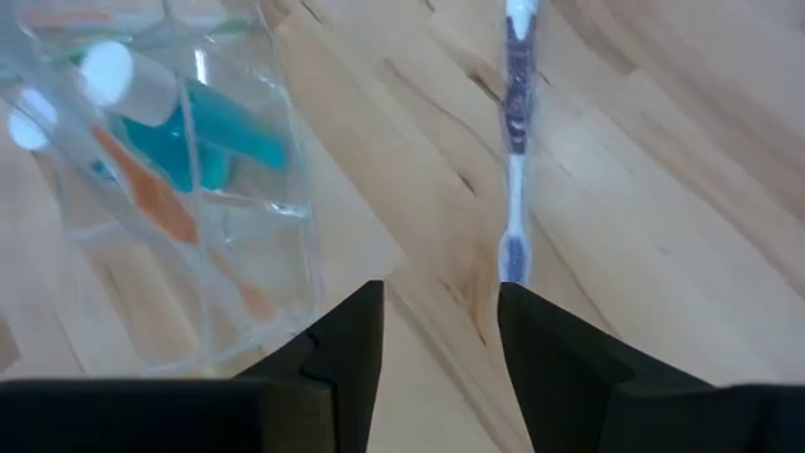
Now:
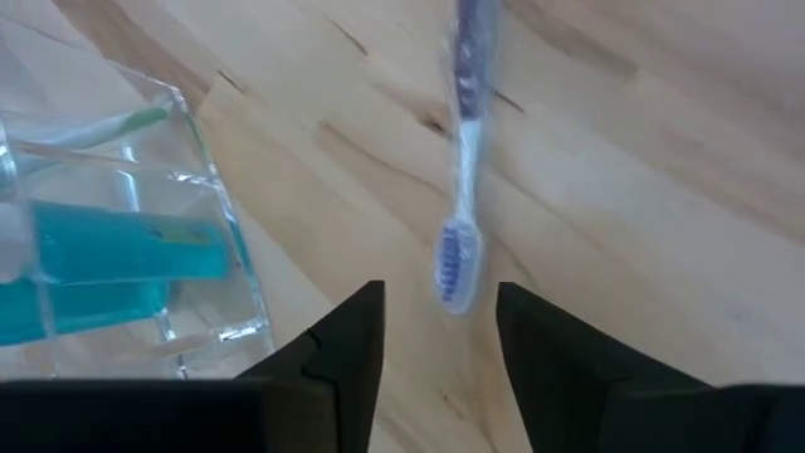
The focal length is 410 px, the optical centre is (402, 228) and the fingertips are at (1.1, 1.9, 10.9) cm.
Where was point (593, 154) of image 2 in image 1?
[595, 125]
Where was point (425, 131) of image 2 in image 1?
[470, 83]
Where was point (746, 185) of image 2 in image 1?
[694, 167]
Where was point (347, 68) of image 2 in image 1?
[413, 20]
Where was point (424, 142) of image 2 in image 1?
[467, 91]
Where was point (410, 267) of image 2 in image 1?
[440, 187]
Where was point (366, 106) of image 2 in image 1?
[425, 54]
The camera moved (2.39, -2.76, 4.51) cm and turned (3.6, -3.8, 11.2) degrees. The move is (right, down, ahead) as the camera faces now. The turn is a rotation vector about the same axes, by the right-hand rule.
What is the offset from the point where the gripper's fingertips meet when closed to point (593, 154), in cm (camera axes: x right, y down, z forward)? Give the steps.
In image 1: (595, 125)
Lens distortion: small
Corrected for the turn = (595, 125) rotated by (-3.6, 3.8, -11.2) degrees = (604, 110)
Disparity in y = 110 − 154 = -44 px
Pixels from centre = 110 − 228 = -118 px
Depth = (focal length × move down − pixels from centre × move ahead) / disparity = (410 × (-2.76) − (-118) × 4.51) / (-44) = (-1131.6 − (-532.18)) / (-44) = -599.42 / (-44) = 13.6 cm
Right of the camera = (x − centre x) × depth / focal length = (593 − 402) × 13.6 / 410 = 6.3 cm
Down from the camera = (y − centre y) × depth / focal length = (154 − 228) × 13.6 / 410 = -2.5 cm
Offset = (right, down, depth) − fingertips = (6.3, -2.5, 13.6) − (1.1, 1.9, 10.9) = (5.2, -4.4, 2.7) cm
Is that point where the fingertips would close? no
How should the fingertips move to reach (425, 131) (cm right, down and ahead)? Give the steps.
In image 1: (470, 83)
Lens distortion: small
Corrected for the turn = (470, 83) rotated by (-3.6, 3.8, -11.2) degrees = (470, 97)
Disparity in x = 470 − 425 = 45 px
Pixels from centre = 470 − 402 = 68 px
Depth = (focal length × move right − pixels from centre × move ahead) / disparity = (410 × 2.39 − 68 × 4.51) / 45 = (979.9 − 306.68) / 45 = 673.22 / 45 = 15.0 cm
Right of the camera = (x − centre x) × depth / focal length = (425 − 402) × 15.0 / 410 = 0.8 cm
Down from the camera = (y − centre y) × depth / focal length = (131 − 228) × 15.0 / 410 = -3.5 cm
Offset = (right, down, depth) − fingertips = (0.8, -3.5, 15.0) − (1.1, 1.9, 10.9) = (-0.3, -5.4, 4.1) cm
Is that point where the fingertips would close? no
